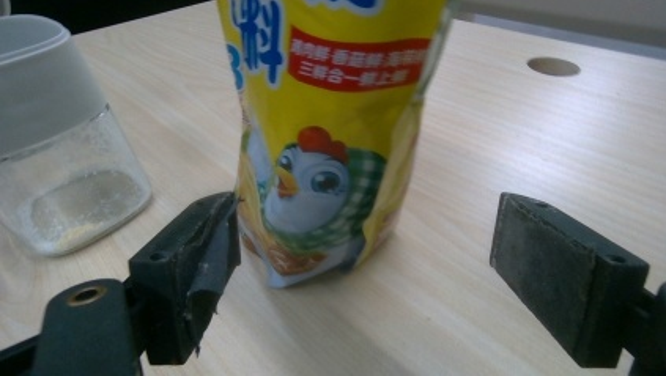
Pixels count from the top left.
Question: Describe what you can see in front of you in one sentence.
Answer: A yellow bag with a cartoon chicken on it stands on a light wood-grain table between two black gripper fingers, with a clear container with a grey top on the left.

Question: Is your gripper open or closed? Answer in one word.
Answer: Open

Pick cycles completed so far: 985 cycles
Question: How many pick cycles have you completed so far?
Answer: I have completed 985 pick cycles so far.

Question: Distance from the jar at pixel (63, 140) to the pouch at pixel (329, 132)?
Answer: About 14.4 cm

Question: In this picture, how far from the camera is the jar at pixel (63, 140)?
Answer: About 16.4 cm

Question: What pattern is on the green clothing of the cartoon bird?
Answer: The green clothing has a checked pattern.

